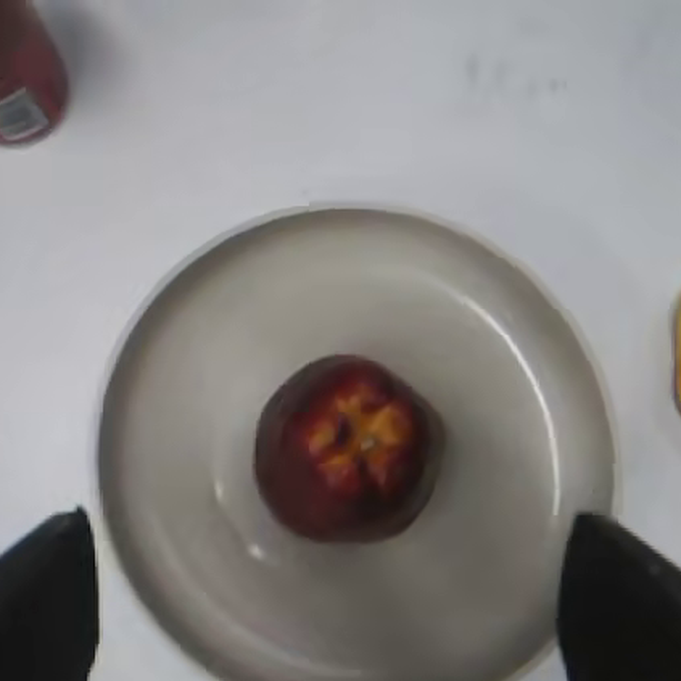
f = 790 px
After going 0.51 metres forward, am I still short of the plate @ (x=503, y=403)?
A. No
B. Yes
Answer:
A
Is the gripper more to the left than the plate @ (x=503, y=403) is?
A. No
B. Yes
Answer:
B
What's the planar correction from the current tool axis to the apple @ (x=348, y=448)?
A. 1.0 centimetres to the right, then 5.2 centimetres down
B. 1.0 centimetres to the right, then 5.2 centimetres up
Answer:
A
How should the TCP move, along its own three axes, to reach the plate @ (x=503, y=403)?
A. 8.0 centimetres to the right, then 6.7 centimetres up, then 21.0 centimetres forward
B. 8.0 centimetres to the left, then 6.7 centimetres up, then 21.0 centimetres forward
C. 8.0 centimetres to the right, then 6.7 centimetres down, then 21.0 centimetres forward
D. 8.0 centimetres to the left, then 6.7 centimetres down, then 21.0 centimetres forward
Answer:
C
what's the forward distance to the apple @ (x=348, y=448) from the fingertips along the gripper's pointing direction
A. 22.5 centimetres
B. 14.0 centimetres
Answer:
B
